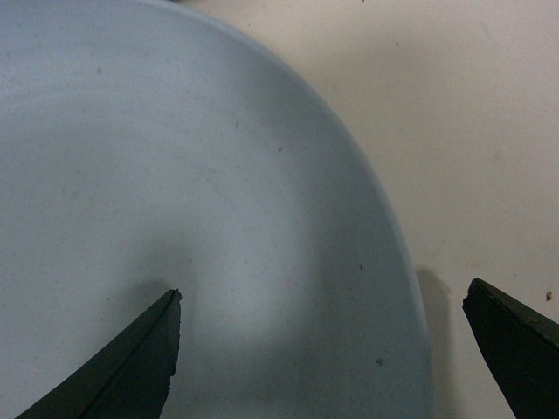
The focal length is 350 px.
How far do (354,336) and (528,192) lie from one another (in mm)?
83

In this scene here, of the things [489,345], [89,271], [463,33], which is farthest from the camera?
[463,33]

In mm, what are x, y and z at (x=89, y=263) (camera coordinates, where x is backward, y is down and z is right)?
(-115, 16, -63)

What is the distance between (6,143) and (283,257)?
0.110 meters

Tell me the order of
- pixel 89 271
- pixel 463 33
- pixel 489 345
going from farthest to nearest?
pixel 463 33 > pixel 89 271 > pixel 489 345

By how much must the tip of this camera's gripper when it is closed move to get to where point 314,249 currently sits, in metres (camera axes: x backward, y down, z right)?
(-0.007, -0.012, 0.003)

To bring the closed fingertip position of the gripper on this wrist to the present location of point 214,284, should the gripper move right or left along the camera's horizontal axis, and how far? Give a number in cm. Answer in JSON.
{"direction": "left", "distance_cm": 2.9}

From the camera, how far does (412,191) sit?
0.406 ft

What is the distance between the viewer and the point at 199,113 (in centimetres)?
12.0

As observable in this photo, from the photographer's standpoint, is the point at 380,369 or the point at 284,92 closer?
the point at 380,369

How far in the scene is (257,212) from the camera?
115 mm

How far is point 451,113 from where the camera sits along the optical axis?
13.2cm

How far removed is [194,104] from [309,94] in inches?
1.57

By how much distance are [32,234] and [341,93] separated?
0.123 metres

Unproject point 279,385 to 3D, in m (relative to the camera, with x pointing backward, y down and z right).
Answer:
(-0.102, 0.050, 0.000)

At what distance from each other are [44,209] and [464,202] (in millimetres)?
148

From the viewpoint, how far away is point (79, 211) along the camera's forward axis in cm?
12.0

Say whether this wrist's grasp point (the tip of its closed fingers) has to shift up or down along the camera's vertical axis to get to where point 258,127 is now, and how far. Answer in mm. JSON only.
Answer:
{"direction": "up", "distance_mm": 51}

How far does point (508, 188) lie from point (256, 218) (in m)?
0.090

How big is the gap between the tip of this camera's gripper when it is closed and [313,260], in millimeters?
11

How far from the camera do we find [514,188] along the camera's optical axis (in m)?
0.123

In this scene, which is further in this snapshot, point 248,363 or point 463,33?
point 463,33

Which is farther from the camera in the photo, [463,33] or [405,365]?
[463,33]

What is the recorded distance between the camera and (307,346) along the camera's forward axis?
0.337 feet

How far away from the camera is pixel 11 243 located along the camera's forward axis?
0.119 meters

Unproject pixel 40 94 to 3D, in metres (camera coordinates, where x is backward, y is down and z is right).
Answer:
(-0.125, -0.043, -0.087)

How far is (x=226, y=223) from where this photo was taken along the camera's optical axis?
0.115 meters
